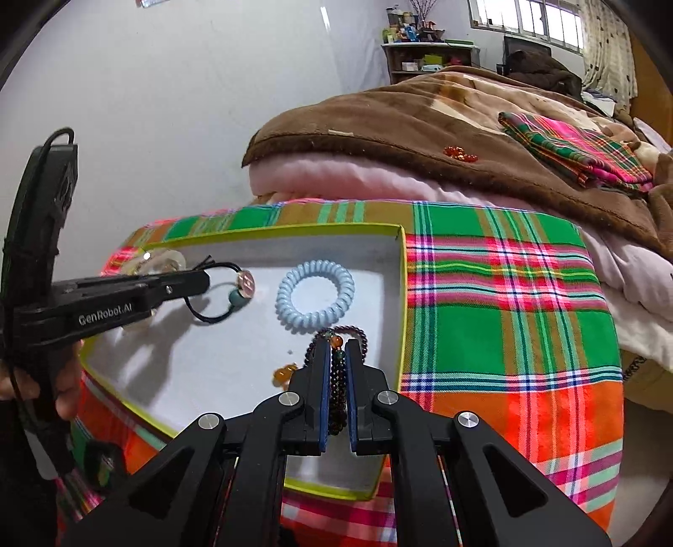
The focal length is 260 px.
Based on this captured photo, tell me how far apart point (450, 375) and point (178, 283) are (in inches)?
7.00

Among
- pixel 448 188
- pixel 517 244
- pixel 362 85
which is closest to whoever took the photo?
pixel 517 244

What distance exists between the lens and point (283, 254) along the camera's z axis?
0.644ft

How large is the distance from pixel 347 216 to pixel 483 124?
0.463 meters

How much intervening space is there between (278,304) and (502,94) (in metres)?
0.914

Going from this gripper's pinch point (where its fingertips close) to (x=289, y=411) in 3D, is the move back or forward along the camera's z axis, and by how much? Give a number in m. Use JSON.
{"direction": "back", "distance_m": 0.059}

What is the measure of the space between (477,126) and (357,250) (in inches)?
17.82

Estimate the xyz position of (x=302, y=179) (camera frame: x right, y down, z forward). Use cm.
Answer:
(-4.8, -15.5, 36.5)

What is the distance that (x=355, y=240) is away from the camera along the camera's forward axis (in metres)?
0.173

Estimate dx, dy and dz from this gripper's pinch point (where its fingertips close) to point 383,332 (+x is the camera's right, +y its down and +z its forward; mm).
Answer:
(27, -7, 18)

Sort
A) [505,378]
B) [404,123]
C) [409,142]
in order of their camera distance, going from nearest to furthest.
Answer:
[505,378], [409,142], [404,123]

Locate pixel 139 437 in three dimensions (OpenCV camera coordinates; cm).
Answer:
(-14.8, 11.8, 12.8)

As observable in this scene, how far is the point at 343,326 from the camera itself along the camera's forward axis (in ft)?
0.509

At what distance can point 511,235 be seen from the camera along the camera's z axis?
6.71 inches

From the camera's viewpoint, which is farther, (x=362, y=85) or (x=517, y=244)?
(x=362, y=85)

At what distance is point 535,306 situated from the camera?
0.435ft

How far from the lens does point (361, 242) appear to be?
6.77 inches

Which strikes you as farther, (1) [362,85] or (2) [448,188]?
(1) [362,85]

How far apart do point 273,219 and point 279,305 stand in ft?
0.353

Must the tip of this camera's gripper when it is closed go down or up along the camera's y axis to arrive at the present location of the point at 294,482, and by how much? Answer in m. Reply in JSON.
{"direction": "down", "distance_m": 0.047}

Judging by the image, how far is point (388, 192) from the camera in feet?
1.040

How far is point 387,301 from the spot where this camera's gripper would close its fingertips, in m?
0.051

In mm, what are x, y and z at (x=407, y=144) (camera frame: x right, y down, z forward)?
(104, -198, 323)

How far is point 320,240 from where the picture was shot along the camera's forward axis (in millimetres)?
180

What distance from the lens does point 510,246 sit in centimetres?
16.5

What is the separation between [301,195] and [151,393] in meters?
0.345

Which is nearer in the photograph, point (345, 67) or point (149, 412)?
point (149, 412)
